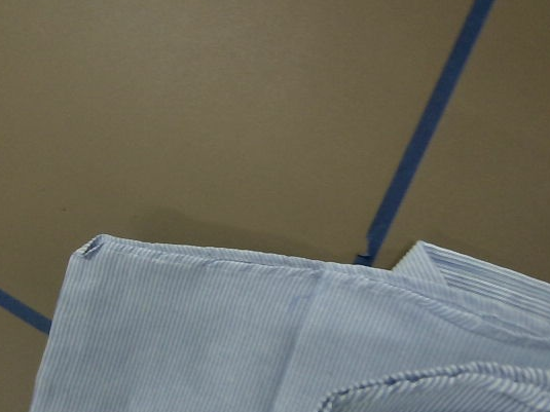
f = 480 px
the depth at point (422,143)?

~0.262 m.

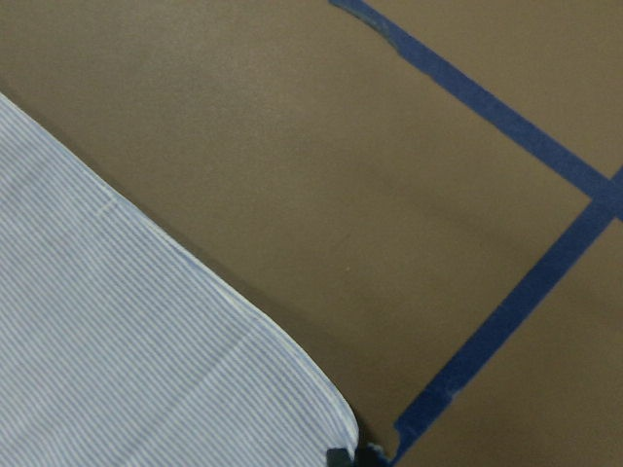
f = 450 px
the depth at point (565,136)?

~0.176 m.

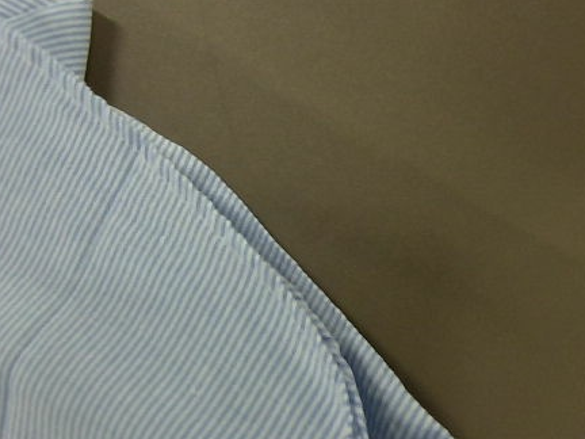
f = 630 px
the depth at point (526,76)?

~0.191 m.

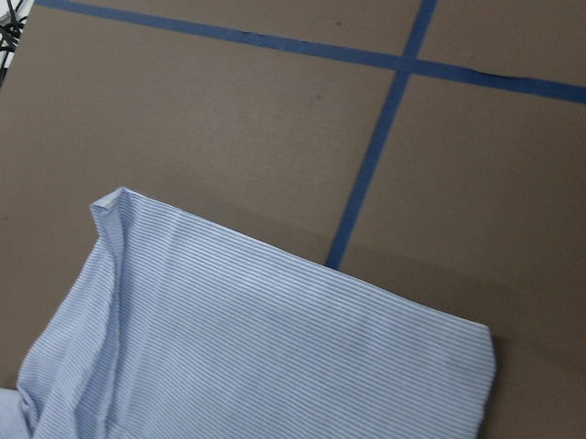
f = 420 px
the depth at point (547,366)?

~0.222 m.

